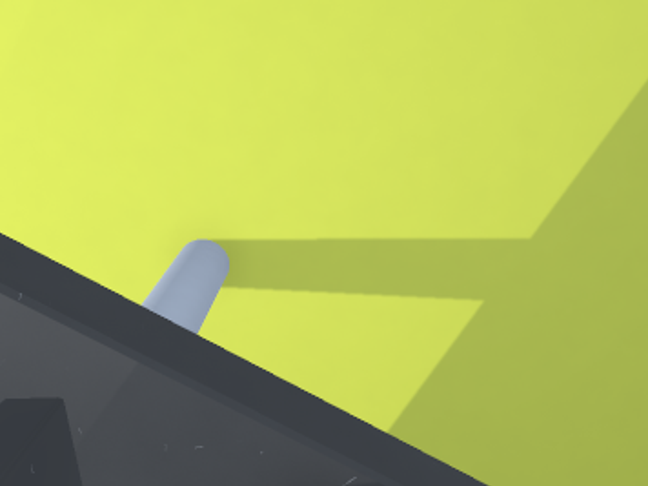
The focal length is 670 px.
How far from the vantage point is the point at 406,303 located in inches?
47.57

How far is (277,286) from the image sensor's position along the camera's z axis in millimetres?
1211

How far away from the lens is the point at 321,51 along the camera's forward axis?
1066mm

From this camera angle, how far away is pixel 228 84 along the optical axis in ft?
3.59

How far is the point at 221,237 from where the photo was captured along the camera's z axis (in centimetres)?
118.5

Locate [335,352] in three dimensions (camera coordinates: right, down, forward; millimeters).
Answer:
(23, 204, 1251)

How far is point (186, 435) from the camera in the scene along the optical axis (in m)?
0.23

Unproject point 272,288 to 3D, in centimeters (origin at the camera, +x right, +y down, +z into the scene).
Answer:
(-9.3, 8.2, 121.3)

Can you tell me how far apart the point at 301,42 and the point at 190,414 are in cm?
91.7

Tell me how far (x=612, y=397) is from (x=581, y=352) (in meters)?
0.12

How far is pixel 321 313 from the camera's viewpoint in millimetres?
1225

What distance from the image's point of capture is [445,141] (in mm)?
1102

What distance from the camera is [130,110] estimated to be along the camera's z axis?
3.665 feet

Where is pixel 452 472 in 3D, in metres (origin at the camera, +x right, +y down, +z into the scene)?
(0.050, 0.089, 0.258)
